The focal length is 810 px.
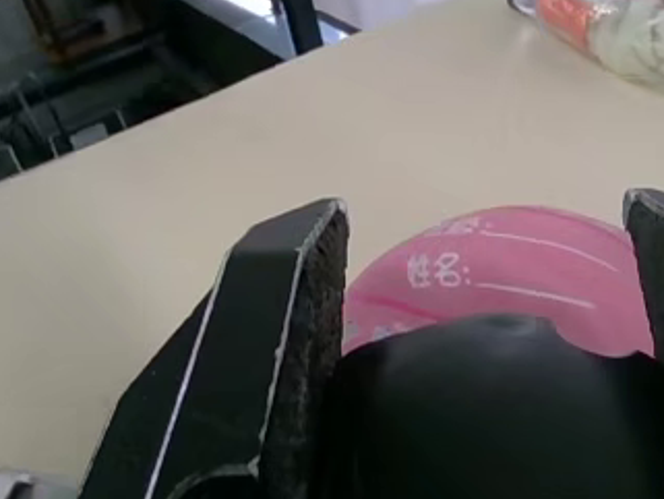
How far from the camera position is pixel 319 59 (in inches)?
34.84

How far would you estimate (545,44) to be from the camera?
792 mm

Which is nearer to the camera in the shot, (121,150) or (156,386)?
(156,386)

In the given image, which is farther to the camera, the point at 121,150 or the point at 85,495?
the point at 121,150

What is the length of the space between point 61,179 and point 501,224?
0.572m

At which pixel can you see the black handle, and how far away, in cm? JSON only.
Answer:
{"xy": [511, 489], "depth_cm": 6.7}

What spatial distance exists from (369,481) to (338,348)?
0.026 m

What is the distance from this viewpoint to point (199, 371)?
0.217 feet

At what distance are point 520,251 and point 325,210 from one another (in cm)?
24.1

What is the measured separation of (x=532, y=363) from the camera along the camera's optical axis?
7.8 centimetres

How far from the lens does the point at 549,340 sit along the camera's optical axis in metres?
0.082

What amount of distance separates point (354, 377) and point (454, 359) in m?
0.011

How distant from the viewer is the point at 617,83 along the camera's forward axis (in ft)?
2.286

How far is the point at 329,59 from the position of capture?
87.9cm

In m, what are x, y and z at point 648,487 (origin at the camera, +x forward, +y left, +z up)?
(0.066, -0.026, -0.020)

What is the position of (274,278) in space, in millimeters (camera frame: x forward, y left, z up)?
(74, 5, -3)

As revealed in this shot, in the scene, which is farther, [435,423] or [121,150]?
[121,150]

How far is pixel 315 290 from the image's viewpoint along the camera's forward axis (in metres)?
0.080
